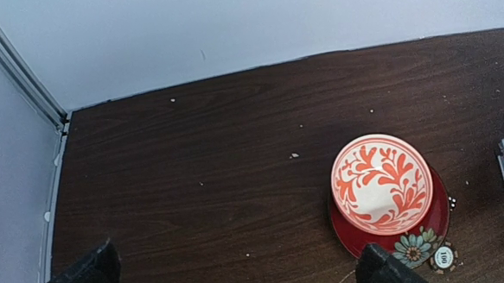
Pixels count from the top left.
The TCP reaches the red saucer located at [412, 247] after a tool-frame translation of 20.1 cm right, 16.3 cm down and 11.9 cm forward.
The approach-axis offset between the TCP and the red-white bowl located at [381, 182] is 18.6 cm.
Measured left/right from the fingertips, the red-white bowl sits 17.0 cm right.
